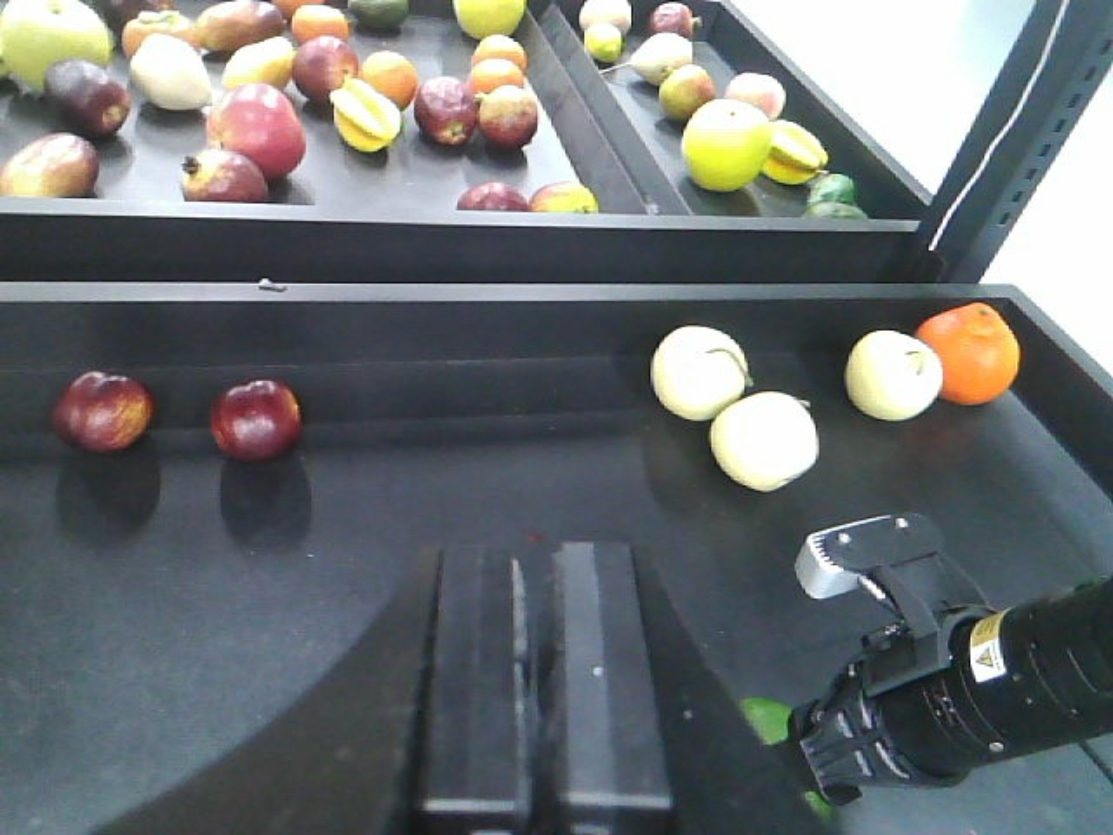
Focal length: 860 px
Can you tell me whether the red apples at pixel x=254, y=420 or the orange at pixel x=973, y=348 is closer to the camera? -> The red apples
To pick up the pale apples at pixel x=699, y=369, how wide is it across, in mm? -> Roughly 79 millimetres
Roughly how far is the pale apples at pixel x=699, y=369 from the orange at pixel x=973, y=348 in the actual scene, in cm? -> Roughly 27.1 centimetres
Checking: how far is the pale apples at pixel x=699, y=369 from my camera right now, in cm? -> Roughly 71.1 centimetres
